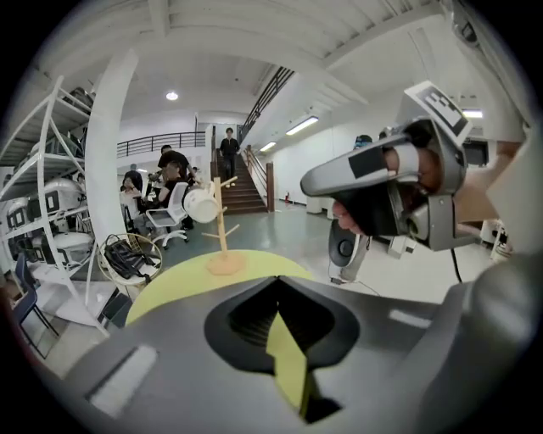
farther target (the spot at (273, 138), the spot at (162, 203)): spot at (273, 138)
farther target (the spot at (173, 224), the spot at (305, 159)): spot at (305, 159)
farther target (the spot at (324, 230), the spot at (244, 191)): spot at (244, 191)
